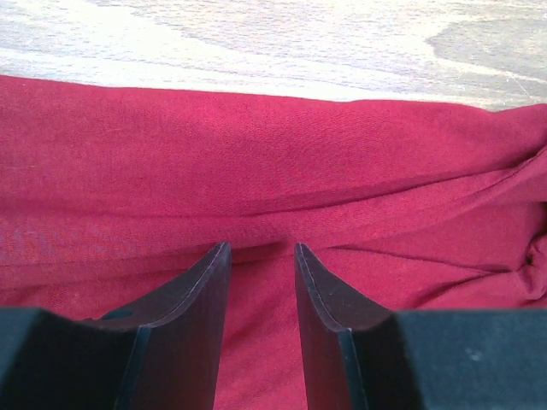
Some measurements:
<question>Checking alignment with the red cloth near (416, 198): does the arm go left or right?</question>
<answer>Hmm, right.</answer>
<question>Advance the TCP 0.03 m along its approach direction: would it remain short of the red cloth near (416, 198)? Answer yes or no.</question>
<answer>yes</answer>
